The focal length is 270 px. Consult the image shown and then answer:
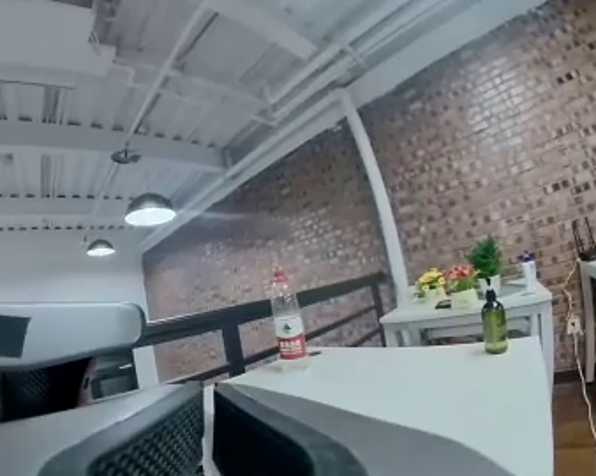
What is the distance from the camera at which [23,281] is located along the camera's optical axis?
3.192m

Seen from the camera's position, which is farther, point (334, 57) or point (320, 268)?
point (320, 268)

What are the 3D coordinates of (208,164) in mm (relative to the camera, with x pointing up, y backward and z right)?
(941, -3177, -1075)

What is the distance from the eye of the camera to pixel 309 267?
2.698m

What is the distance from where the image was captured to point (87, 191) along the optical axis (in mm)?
3221

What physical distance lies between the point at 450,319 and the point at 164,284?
16.358 ft

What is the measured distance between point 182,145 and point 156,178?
1095mm

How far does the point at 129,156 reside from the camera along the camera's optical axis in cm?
202.3

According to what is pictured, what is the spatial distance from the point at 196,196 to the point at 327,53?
104.05 inches

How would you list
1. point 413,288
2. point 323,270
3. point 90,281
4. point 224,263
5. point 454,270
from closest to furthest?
point 454,270, point 413,288, point 323,270, point 224,263, point 90,281

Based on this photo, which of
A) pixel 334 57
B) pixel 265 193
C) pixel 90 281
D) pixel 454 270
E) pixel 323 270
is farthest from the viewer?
pixel 90 281

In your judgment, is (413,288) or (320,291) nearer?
(320,291)

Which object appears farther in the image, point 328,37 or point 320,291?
point 328,37

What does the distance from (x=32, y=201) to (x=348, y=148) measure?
435.3 centimetres

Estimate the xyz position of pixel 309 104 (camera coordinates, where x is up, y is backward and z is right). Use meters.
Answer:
(1.300, -2.579, 0.161)

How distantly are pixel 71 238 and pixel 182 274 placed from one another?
2625mm

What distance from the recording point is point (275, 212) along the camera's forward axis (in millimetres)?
2975

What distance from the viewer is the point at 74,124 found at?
1.966 metres

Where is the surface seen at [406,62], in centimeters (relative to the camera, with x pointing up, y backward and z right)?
(139.3, -204.0, 95.0)

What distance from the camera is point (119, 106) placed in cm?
205.1

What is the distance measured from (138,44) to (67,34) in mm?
658

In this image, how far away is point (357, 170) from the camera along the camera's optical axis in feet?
7.837

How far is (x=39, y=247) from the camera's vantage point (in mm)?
3569
